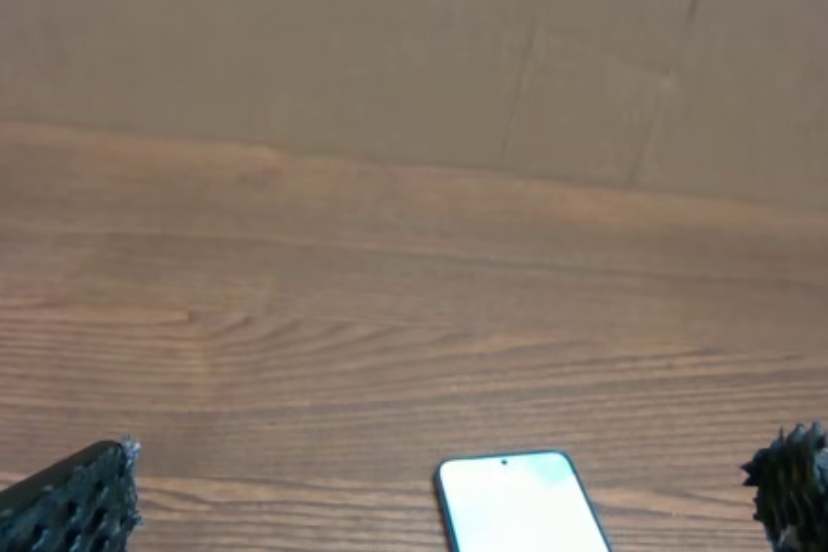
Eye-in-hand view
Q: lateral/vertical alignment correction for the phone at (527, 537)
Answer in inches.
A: Right: 1.9in / down: 6.9in
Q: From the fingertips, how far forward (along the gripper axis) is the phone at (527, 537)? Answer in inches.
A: 5.2in
